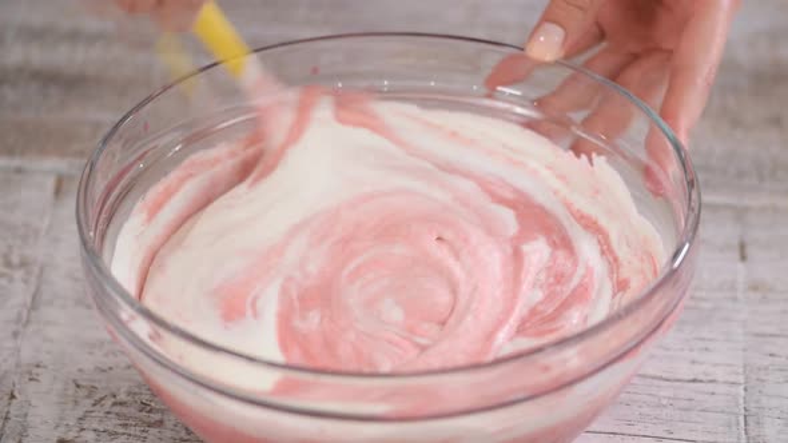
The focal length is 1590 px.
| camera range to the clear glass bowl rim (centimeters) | 55.2 |
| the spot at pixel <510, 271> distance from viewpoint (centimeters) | 66.1 |
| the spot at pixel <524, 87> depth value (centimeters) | 72.7 |
